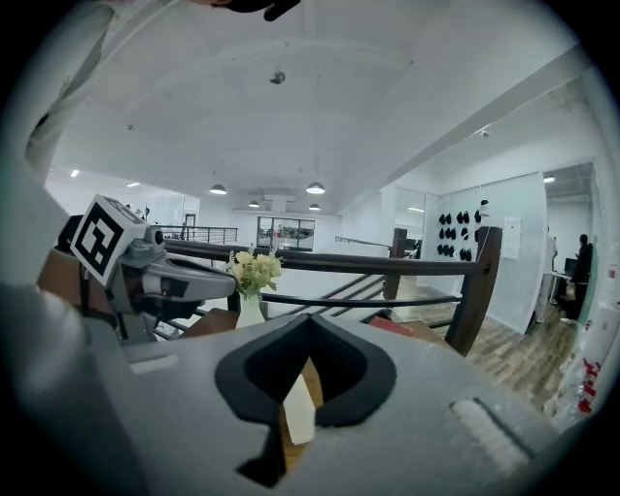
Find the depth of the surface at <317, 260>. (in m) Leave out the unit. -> 0.62
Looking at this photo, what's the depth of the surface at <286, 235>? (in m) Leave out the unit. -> 5.91
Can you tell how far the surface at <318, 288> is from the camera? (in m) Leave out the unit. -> 2.16
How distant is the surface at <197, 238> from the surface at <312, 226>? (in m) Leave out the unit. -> 4.59
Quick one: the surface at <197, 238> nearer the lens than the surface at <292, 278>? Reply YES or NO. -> NO
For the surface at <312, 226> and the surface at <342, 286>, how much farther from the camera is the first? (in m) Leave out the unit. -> 3.67
